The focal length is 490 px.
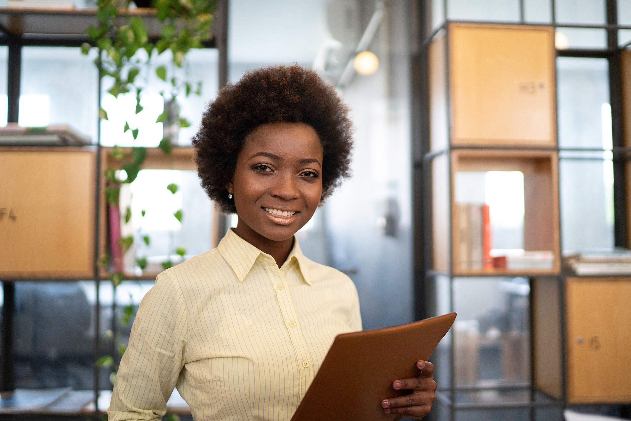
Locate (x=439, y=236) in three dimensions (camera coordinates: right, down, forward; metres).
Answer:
(0.59, 0.12, 2.31)

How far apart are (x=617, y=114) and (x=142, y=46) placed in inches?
91.0

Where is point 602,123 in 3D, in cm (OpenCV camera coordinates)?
(148, -45, 251)

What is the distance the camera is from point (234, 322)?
1008 millimetres

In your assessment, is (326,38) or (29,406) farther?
(326,38)

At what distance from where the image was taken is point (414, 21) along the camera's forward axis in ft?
8.46

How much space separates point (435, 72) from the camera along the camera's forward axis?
2.39m

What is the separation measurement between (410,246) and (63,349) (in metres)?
1.77

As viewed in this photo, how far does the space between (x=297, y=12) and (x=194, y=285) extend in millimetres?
1938

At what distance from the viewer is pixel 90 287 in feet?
7.68

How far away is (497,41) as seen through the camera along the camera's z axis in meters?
2.20

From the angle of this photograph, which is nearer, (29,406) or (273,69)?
(273,69)

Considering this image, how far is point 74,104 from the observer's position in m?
2.38

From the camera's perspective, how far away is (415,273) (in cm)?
251

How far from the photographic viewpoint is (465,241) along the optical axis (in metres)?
2.16

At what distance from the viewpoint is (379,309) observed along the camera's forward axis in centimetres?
248

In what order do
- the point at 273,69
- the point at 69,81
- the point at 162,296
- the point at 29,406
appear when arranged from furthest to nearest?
the point at 69,81 → the point at 29,406 → the point at 273,69 → the point at 162,296

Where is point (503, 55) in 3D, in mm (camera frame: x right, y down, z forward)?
(858, -707, 2213)

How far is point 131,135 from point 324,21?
3.81ft

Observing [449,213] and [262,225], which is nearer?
[262,225]

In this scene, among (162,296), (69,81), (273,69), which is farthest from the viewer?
(69,81)

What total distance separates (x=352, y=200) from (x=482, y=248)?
2.21 ft

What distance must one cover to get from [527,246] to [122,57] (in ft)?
6.55
